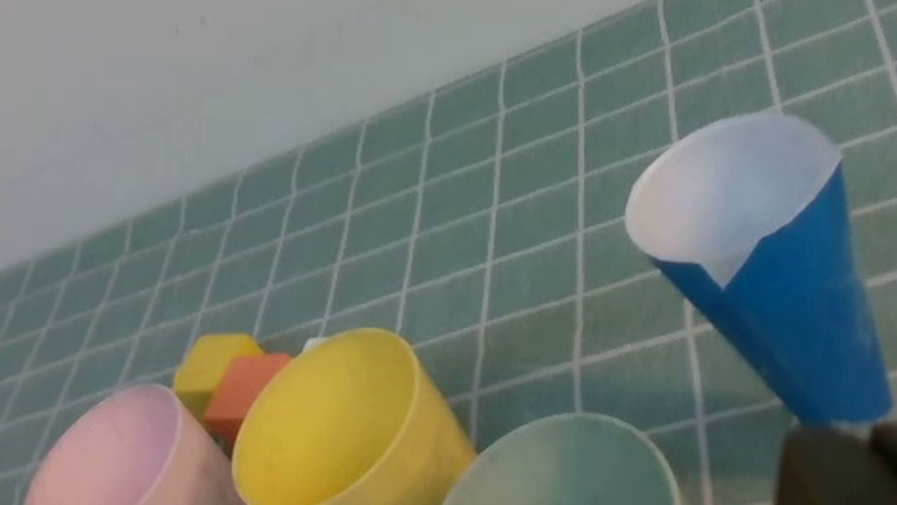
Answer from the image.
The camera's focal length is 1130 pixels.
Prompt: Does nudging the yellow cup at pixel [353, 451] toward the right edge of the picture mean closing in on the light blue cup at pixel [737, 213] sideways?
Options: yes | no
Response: yes

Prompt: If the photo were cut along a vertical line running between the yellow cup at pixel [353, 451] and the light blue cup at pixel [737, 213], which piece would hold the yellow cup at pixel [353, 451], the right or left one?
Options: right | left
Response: left

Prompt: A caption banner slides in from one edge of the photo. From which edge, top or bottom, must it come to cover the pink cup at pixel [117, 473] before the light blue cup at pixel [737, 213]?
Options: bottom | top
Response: bottom

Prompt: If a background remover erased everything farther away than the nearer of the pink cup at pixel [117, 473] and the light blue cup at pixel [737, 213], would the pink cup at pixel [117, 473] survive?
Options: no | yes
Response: no

